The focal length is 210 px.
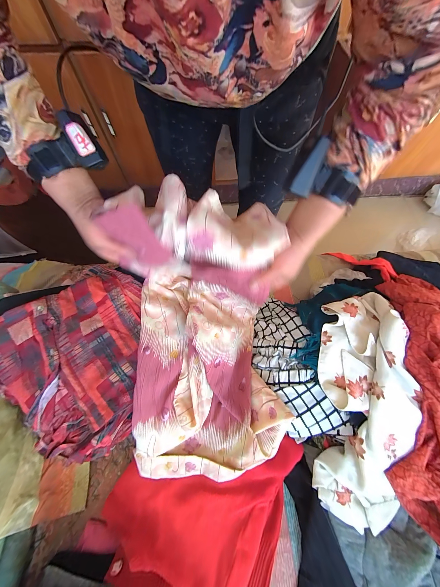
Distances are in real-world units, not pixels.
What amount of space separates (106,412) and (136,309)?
17.0cm

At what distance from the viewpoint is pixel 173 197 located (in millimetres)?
303

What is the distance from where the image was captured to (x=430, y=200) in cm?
119.4

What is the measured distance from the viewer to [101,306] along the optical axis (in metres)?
0.383

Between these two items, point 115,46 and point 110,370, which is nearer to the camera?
point 115,46

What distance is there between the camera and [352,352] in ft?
1.182

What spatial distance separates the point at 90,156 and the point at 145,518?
58.0 cm

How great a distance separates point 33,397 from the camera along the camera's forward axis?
0.342m

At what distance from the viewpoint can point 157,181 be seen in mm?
985

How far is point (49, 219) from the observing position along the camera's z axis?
691 mm

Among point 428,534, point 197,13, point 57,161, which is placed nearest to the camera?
point 197,13

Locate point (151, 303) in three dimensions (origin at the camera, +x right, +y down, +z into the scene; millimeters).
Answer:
(-128, 19, 388)

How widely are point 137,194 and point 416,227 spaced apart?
59.80 inches

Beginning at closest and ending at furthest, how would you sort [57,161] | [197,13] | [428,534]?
[197,13] < [57,161] < [428,534]

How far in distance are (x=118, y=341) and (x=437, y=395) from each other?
0.516 metres

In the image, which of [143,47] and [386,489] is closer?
[143,47]

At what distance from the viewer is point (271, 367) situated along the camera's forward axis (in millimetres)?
396

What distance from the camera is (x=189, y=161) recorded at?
1.762 ft

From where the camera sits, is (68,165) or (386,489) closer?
(68,165)

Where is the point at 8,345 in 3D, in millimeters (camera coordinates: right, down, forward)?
(-358, 87, 351)

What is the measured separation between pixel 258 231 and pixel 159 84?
219 mm

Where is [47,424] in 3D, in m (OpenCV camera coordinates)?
(-0.276, 0.208, 0.331)

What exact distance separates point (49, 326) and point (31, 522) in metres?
0.314
